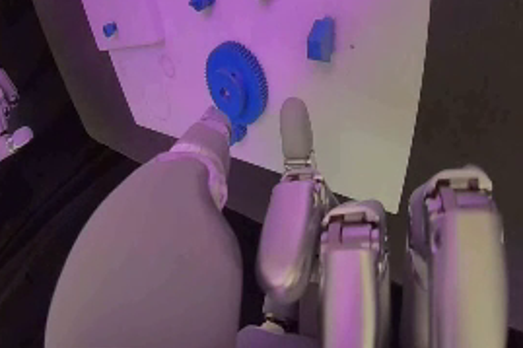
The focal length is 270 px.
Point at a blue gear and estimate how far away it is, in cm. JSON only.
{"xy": [236, 80], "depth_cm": 21.0}
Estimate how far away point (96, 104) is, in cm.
48.1
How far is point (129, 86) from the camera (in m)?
0.356
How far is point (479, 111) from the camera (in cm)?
13.4
